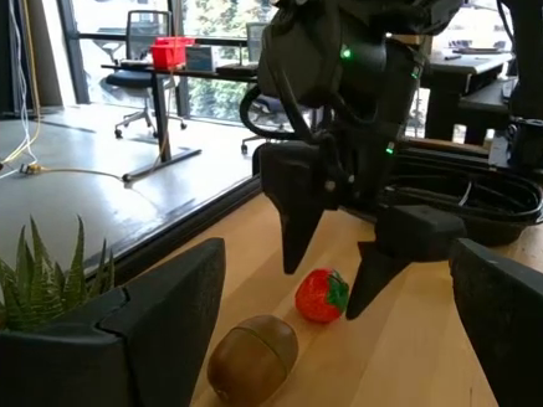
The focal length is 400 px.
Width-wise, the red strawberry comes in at 0.045 metres.
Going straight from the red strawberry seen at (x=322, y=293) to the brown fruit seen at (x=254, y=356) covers 0.092 metres.
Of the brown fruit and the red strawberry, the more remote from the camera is the red strawberry.
